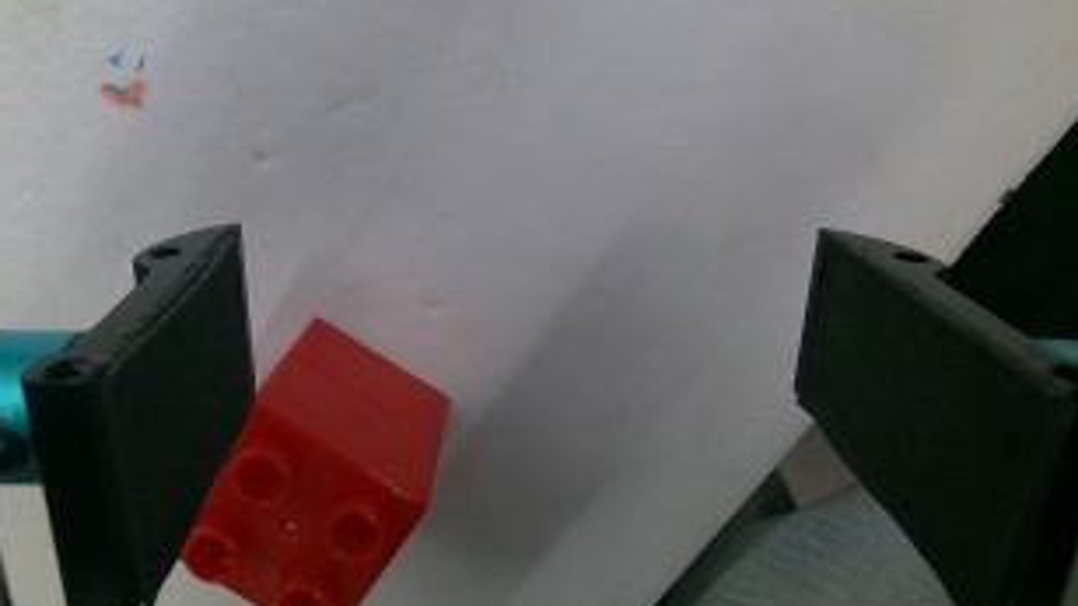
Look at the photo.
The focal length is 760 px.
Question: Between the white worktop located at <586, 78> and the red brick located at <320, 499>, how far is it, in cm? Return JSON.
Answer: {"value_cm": 8.1}

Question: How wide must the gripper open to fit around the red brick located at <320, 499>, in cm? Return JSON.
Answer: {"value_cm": 2.8}

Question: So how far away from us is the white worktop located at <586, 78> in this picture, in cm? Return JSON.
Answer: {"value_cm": 13.2}

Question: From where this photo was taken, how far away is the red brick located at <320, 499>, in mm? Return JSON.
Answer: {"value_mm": 113}

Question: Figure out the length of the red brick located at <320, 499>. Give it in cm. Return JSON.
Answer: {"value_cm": 4.5}

